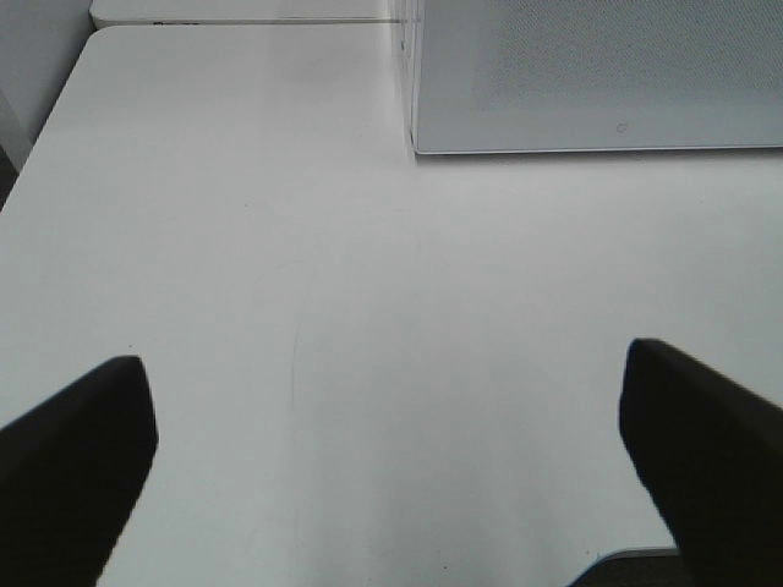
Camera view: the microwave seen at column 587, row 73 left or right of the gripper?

right

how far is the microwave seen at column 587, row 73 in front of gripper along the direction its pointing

39.5 cm forward.

